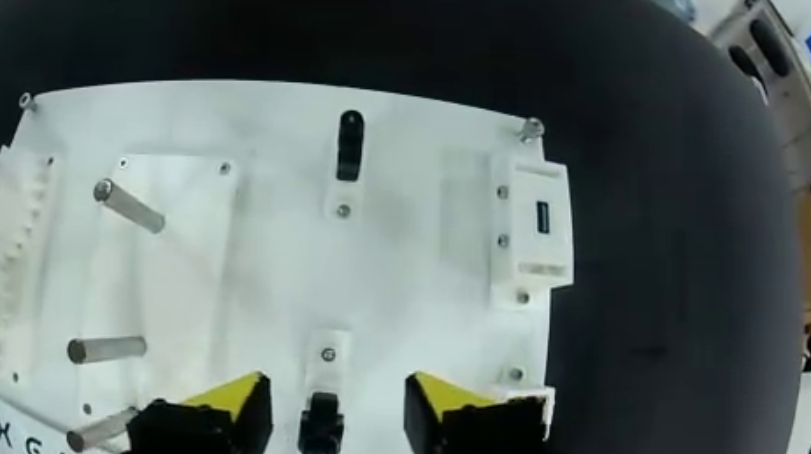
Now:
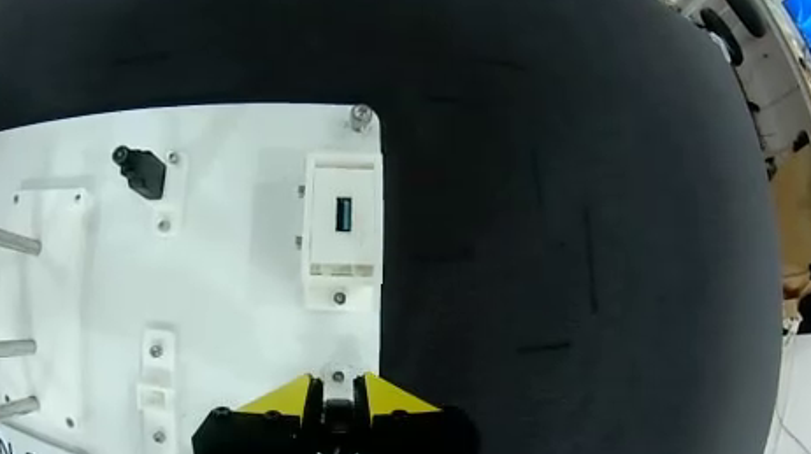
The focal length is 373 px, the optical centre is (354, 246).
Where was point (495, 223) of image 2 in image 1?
[620, 238]
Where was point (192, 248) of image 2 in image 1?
[373, 238]
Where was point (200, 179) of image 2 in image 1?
[381, 167]
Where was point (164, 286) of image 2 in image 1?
[338, 277]
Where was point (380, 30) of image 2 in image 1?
[523, 50]
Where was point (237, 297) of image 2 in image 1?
[424, 292]
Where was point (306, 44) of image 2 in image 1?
[463, 51]
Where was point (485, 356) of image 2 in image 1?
[610, 355]
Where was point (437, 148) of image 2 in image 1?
[578, 166]
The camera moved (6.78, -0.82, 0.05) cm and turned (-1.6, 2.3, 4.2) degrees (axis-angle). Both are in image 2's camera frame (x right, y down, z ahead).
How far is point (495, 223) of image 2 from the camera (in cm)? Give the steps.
Same point in image 1: (620, 238)
Lens distortion: too large to triangulate
Depth by eye ≈ 16.6 cm
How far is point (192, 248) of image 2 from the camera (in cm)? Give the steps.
Same point in image 1: (373, 238)
Lens distortion: too large to triangulate
Depth by eye ≈ 14.3 cm
